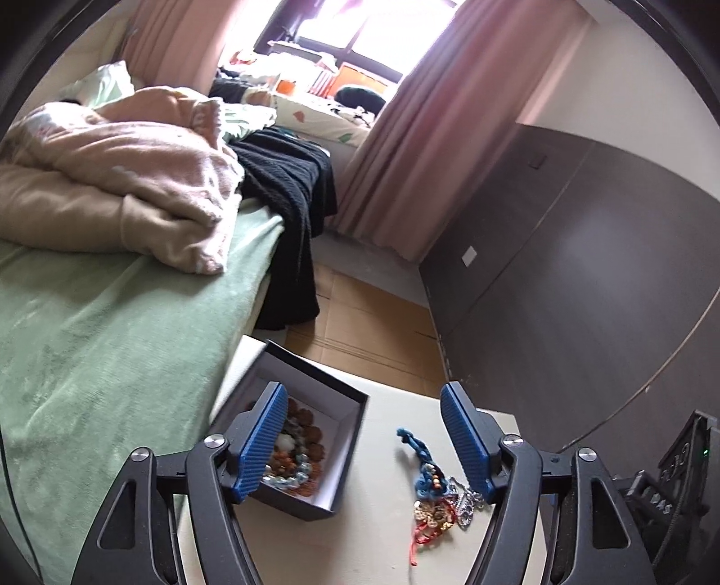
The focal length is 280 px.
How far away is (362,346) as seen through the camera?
103.7 cm

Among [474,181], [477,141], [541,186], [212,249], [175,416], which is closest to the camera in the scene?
[175,416]

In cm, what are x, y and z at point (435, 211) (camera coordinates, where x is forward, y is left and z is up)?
(145.5, -41.3, 56.7)

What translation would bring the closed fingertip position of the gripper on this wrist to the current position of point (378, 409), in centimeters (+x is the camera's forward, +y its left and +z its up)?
(17.3, -1.9, -7.7)

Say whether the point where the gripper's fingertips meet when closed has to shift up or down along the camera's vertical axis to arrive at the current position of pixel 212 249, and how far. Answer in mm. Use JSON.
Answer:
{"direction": "up", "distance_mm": 118}

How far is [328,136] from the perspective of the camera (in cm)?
129.9

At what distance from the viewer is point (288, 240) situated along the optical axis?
0.608m

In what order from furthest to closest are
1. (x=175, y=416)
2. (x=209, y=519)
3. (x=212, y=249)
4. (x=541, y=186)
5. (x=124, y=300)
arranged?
1. (x=541, y=186)
2. (x=212, y=249)
3. (x=124, y=300)
4. (x=175, y=416)
5. (x=209, y=519)

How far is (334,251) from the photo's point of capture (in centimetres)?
144.7

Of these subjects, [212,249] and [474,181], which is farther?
[474,181]

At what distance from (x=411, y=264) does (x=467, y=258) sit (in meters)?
0.514

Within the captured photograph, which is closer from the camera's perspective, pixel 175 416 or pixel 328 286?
pixel 175 416

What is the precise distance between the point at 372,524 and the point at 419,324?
1.160 m

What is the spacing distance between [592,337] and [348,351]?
31.57 inches

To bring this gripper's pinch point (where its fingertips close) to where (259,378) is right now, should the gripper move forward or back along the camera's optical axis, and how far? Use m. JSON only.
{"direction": "forward", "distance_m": 0.125}

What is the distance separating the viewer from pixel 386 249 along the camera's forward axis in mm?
1695

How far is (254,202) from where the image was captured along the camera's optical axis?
0.508m

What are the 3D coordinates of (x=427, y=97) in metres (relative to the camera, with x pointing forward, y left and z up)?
(1.051, -0.325, 1.072)

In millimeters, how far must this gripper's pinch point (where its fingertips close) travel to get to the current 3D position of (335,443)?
143

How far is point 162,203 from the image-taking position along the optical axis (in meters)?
0.268

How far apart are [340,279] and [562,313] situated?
942 mm

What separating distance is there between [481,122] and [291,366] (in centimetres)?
153.9

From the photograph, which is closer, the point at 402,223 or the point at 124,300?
the point at 124,300

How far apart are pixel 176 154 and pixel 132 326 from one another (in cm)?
25.8

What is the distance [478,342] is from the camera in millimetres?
1030

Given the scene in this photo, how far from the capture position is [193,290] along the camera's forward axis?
0.971 ft

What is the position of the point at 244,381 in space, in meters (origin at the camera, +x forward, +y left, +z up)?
(0.203, 0.094, -0.055)
